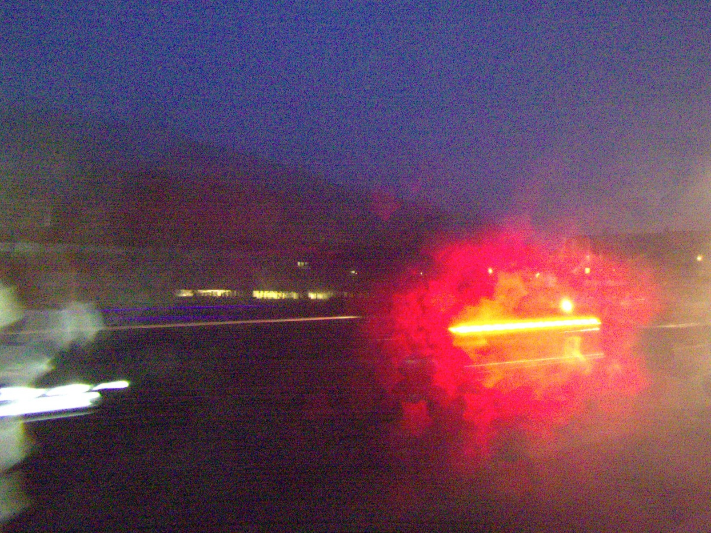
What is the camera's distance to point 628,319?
35.4 feet

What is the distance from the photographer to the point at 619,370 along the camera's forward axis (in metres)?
4.40

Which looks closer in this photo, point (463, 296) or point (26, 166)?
point (463, 296)

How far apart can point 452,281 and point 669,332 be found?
10.8 m

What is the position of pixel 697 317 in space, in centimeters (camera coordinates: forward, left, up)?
(1294, -1039, -149)

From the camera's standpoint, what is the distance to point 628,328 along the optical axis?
34.9 ft

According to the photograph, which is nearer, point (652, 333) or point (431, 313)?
point (431, 313)

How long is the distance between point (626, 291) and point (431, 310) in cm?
4749

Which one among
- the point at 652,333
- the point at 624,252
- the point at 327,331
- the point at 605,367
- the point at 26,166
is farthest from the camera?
the point at 624,252

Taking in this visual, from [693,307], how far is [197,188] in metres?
21.5

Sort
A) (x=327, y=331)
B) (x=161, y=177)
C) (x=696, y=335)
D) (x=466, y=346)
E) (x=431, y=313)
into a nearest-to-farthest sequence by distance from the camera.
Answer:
1. (x=327, y=331)
2. (x=466, y=346)
3. (x=431, y=313)
4. (x=696, y=335)
5. (x=161, y=177)

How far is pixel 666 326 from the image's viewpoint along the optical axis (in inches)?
453

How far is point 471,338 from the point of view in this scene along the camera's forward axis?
3011mm

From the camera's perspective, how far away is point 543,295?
358 cm

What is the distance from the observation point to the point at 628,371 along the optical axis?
4.41m

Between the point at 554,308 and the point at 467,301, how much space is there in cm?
96

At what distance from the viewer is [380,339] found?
2560 millimetres

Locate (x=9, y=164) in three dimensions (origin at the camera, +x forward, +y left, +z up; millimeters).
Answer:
(29413, 22607, 6431)

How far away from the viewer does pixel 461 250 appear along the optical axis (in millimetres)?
3360

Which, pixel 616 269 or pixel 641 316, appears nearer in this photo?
pixel 641 316

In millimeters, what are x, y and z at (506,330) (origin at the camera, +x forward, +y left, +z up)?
(3163, -1110, -447)

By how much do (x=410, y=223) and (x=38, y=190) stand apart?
2421 centimetres

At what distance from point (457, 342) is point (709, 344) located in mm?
9283
